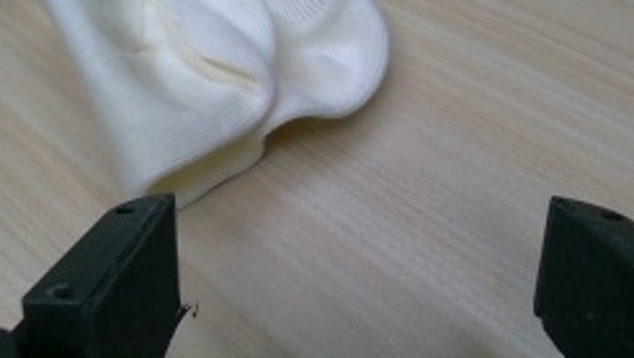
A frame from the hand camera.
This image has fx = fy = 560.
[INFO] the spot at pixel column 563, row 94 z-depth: 0.156 m.
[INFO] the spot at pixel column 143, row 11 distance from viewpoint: 0.142 m.
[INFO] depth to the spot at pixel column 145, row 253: 0.079 m.
